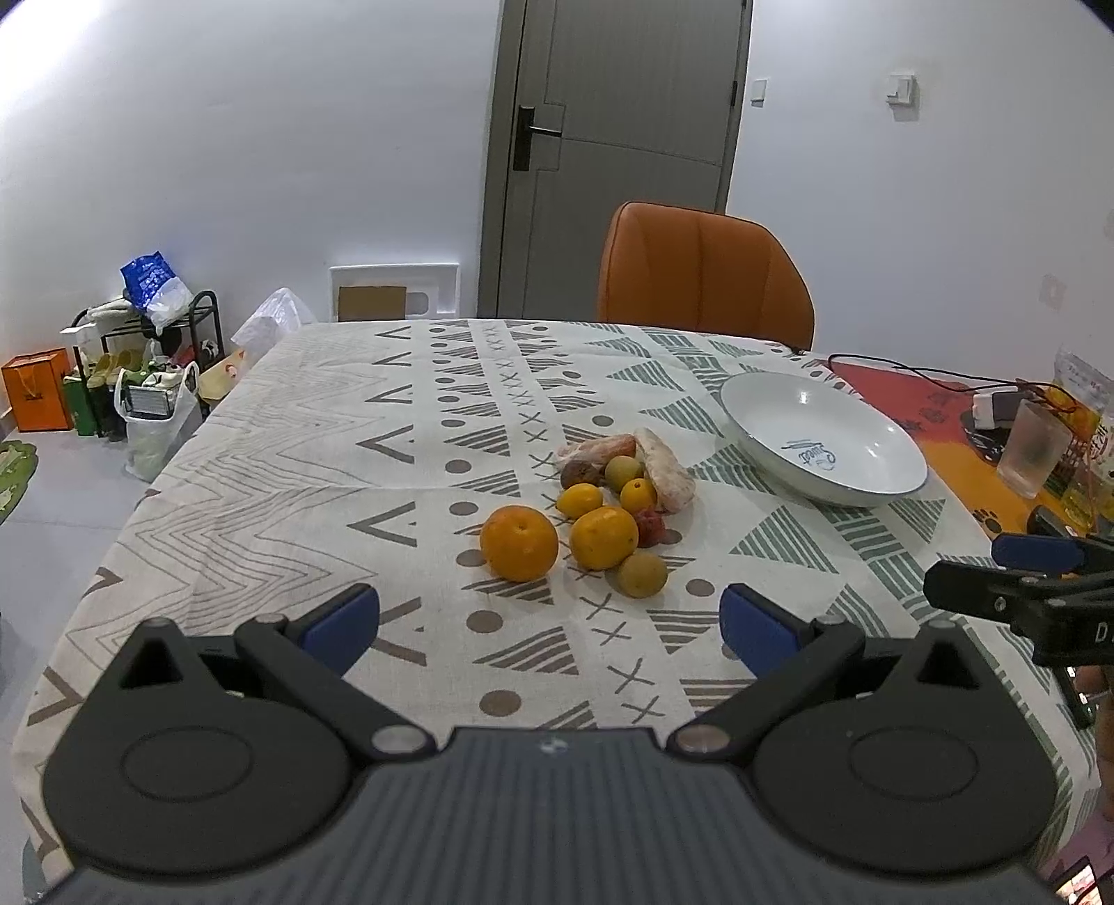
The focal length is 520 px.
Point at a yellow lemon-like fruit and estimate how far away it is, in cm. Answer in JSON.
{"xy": [605, 535], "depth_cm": 27.5}
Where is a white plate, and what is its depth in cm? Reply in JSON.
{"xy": [818, 438], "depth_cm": 44.9}
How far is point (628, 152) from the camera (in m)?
1.535
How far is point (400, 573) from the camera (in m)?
0.269
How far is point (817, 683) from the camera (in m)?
0.069
